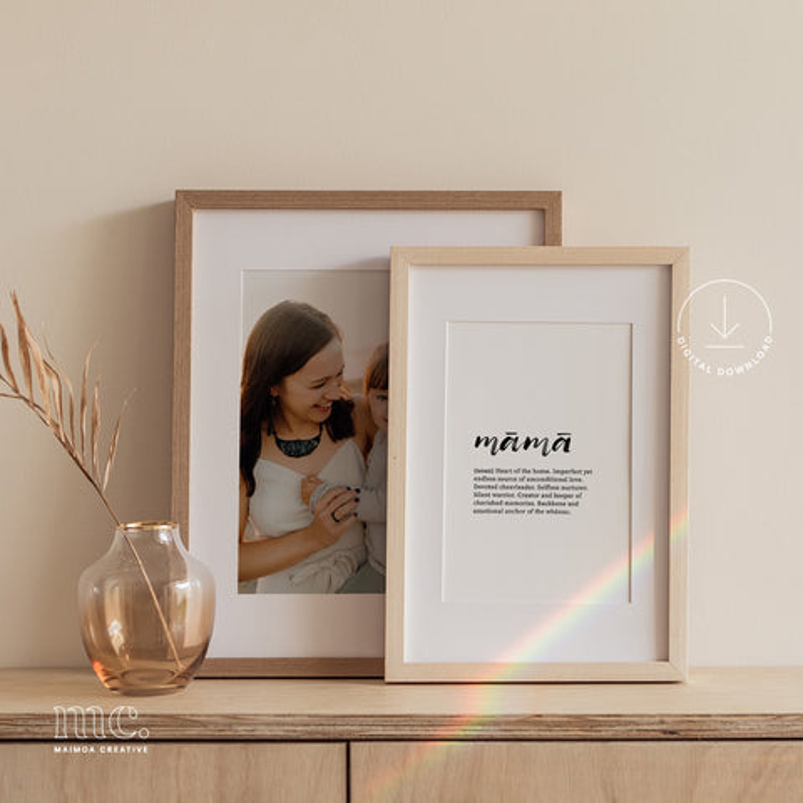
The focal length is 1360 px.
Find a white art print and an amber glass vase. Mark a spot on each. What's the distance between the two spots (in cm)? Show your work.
White art print: at (536, 465), depth ≈ 141.5 cm
Amber glass vase: at (146, 611), depth ≈ 133.5 cm
Difference in the image plane ≈ 41.6 cm
Depth difference = 141.5 − 133.5 = 8.0 cm
Straight-line distance = √(difference in the image plane² + depth difference²) = √(41.6² + 8.0²) = 42.4 cm
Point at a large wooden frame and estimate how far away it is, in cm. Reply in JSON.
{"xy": [226, 322], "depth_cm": 144.8}
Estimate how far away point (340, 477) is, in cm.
144.5
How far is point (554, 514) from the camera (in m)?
1.411
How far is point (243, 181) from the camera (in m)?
1.478
